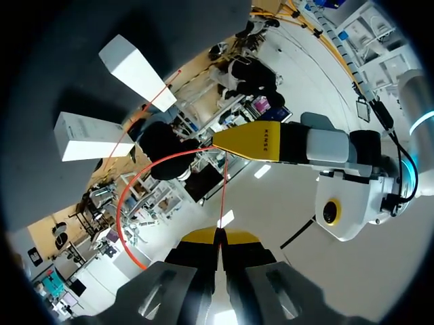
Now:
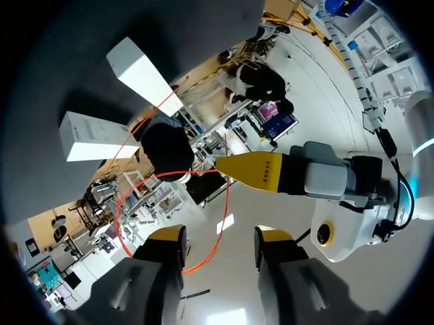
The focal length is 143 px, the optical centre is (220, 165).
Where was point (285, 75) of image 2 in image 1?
[276, 69]
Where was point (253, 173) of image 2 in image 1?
[252, 144]
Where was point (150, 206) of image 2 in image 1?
[149, 207]
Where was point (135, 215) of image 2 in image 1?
[135, 217]
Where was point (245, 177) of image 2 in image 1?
[245, 148]
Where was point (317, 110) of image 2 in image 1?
[311, 102]
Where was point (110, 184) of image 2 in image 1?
[108, 188]
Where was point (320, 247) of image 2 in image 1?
[327, 227]
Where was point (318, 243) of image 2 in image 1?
[325, 223]
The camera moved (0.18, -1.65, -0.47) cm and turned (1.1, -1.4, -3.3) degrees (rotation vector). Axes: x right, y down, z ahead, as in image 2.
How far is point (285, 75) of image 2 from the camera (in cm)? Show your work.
Same point in image 1: (276, 69)
Lens distortion: too large to triangulate
Estimated depth ~ 236.8 cm
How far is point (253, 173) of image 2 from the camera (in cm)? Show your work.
Same point in image 1: (252, 144)
Lens distortion: small
Corrected for the turn = (252, 144) rotated by (-1.1, 1.4, 3.3) degrees = (257, 149)
Shift in y = 149 - 173 = -24 px
Pixels from centre = 149 - 165 = -16 px
Depth = (focal length * move down - pixels from centre * move ahead) / shift = (143 * (-1.65) - (-16) * (-0.47)) / (-24) = (-235.95 - 7.52) / (-24) = -243.47 / (-24) = 10.1 cm
